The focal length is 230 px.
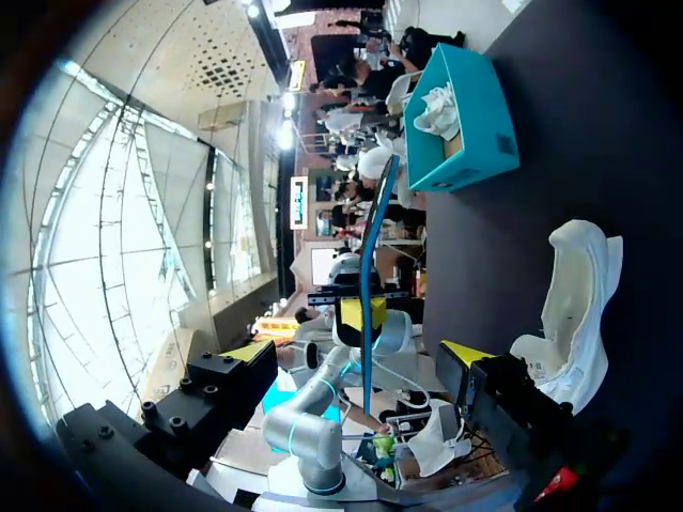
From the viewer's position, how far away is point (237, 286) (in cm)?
639.7

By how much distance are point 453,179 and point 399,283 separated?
2.190 m

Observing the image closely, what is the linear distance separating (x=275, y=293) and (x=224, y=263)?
2.316 m

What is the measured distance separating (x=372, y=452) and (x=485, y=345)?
1.923 m

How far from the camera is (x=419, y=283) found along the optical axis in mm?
2040

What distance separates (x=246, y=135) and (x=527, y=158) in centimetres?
698.6

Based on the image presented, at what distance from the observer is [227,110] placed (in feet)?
15.825

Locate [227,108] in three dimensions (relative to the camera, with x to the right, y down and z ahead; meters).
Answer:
(-3.337, -4.199, 4.791)

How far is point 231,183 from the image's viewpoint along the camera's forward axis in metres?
5.897

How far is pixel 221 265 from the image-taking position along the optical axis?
5.855 m

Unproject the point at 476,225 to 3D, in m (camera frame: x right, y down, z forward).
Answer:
(0.354, -0.085, 0.515)

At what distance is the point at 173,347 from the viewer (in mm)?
3593

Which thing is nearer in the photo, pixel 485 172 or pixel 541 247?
pixel 541 247

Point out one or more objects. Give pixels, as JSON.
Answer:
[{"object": "insole", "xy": [373, 235]}, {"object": "shoe", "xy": [584, 310]}]

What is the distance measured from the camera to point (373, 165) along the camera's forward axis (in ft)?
6.834

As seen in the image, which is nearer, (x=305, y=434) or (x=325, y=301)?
(x=325, y=301)

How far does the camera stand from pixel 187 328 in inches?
172.37
